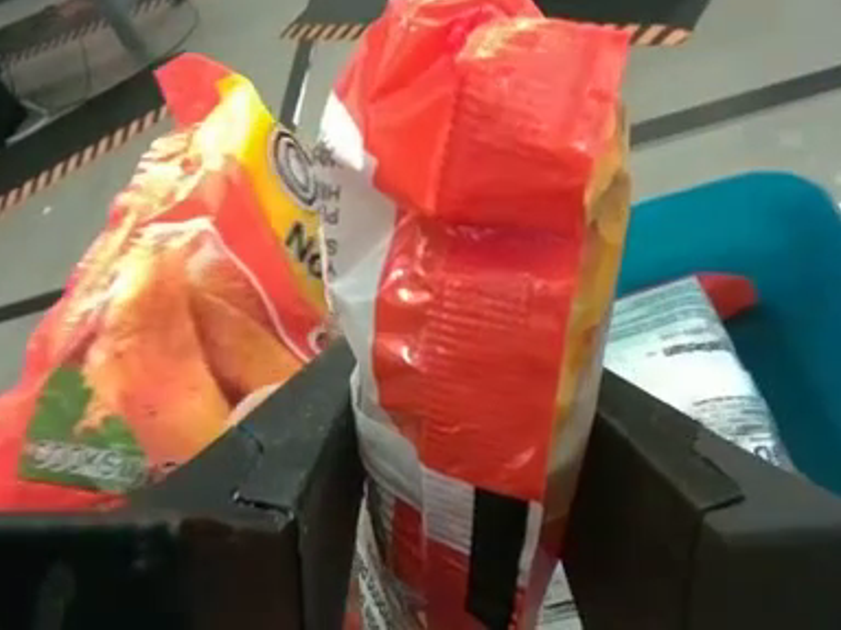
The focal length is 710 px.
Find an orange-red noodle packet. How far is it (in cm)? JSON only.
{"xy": [485, 215], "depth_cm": 6.4}
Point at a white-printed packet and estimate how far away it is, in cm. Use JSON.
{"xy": [697, 379], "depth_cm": 19.6}
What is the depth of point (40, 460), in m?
0.11
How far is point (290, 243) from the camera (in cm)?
15.8
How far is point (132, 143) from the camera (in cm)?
239.2
